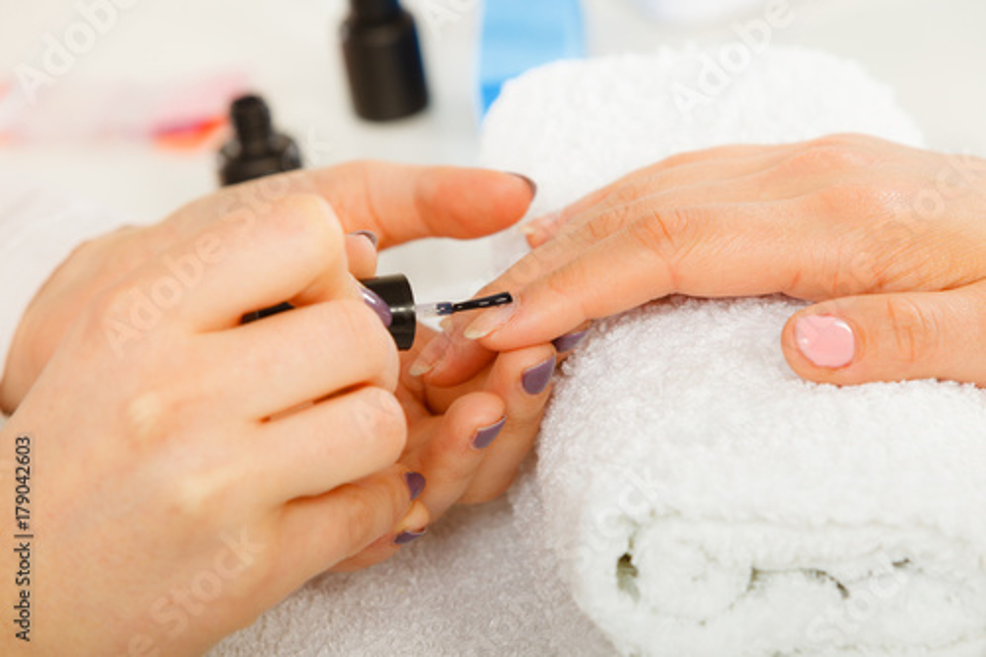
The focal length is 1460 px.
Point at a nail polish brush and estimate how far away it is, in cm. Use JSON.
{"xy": [403, 306], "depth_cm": 27.5}
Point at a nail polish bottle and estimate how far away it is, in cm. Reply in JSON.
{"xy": [255, 145], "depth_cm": 44.0}
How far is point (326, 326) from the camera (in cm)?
24.9
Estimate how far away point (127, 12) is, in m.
0.57
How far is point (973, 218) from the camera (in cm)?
28.6
